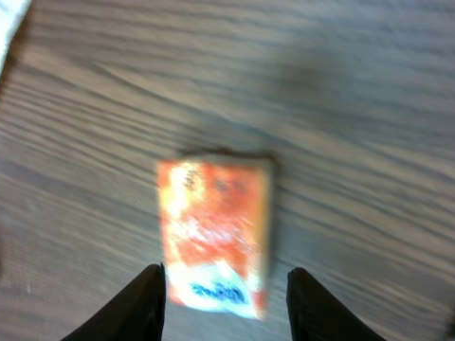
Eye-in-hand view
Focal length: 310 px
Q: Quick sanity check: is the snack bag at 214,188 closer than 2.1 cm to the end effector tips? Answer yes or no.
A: no
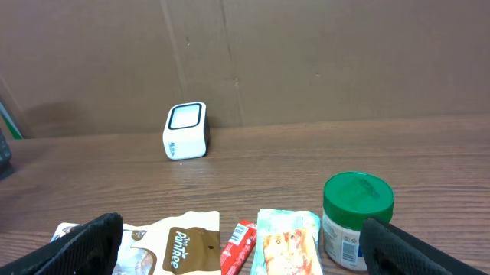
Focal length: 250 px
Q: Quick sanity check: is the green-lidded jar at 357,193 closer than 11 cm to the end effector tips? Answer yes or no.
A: no
